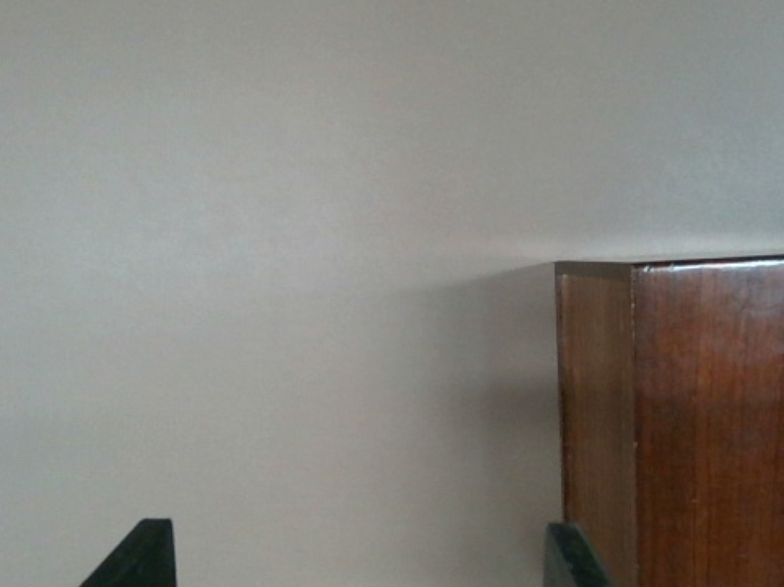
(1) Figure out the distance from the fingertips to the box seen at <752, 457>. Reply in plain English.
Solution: The gap from the gripper tips to the box seen at <752, 457> is around 32.9 cm.
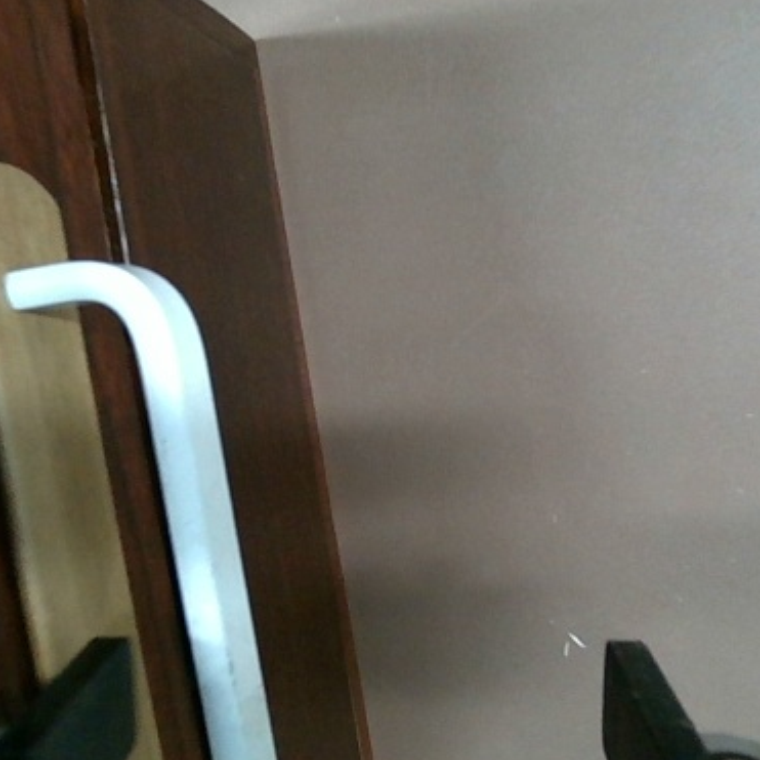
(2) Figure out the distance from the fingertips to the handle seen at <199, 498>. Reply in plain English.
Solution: The gap from the gripper tips to the handle seen at <199, 498> is around 5.6 cm.
